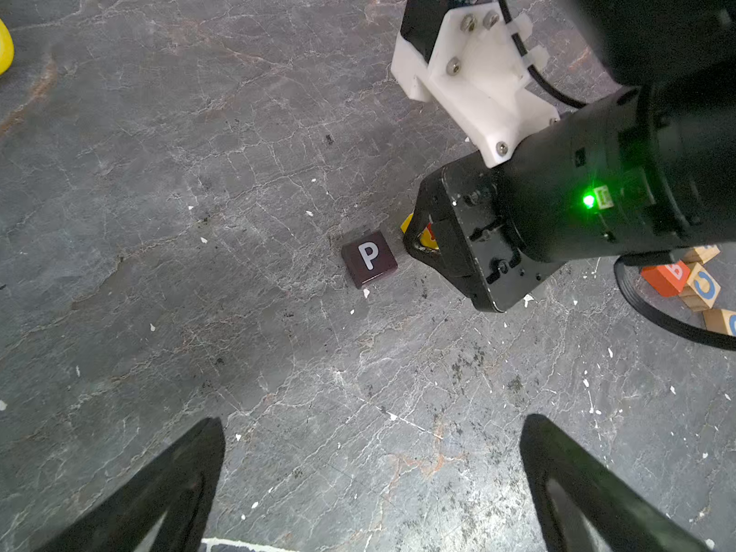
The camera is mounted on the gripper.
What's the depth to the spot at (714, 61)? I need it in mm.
70 millimeters
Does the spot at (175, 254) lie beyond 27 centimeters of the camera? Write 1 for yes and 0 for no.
0
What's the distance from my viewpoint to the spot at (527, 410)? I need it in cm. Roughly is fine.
22 centimeters
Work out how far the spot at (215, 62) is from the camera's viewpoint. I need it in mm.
242 millimeters
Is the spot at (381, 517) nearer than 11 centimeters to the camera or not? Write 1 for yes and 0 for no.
0
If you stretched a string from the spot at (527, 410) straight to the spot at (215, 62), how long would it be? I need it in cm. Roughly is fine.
34 centimeters
